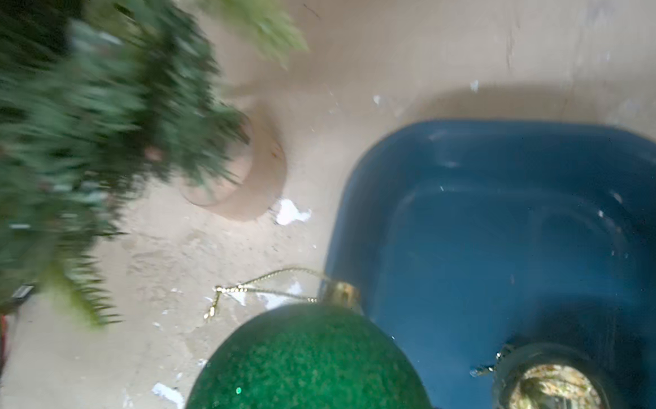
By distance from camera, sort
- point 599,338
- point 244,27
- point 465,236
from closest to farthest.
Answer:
point 244,27 < point 599,338 < point 465,236

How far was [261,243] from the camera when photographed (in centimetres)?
31.5

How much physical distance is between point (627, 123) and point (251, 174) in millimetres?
243

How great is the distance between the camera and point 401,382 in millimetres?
75

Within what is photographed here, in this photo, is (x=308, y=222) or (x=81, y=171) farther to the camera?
(x=308, y=222)

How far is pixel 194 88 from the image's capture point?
0.401ft

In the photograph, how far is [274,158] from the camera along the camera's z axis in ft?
1.01

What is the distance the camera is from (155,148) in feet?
0.42

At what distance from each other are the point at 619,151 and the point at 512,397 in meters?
0.12

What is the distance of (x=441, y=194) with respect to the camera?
267 mm

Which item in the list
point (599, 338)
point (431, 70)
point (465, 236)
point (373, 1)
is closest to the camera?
point (599, 338)

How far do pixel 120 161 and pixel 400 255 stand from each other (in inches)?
7.60

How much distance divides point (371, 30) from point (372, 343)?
11.94 inches

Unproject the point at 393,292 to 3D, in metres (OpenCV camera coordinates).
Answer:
(0.044, 0.057, 0.262)

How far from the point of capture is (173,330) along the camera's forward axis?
325mm

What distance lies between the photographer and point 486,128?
207 mm

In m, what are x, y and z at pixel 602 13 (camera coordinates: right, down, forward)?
(0.181, -0.118, 0.268)

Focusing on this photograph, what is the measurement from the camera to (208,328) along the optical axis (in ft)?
1.02

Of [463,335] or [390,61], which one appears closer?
[463,335]

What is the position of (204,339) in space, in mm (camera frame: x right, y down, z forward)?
(-104, 106, 311)

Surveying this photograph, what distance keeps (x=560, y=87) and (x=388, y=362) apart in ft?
0.84

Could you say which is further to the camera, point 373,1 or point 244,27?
point 373,1

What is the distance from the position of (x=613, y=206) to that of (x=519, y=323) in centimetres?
7.9
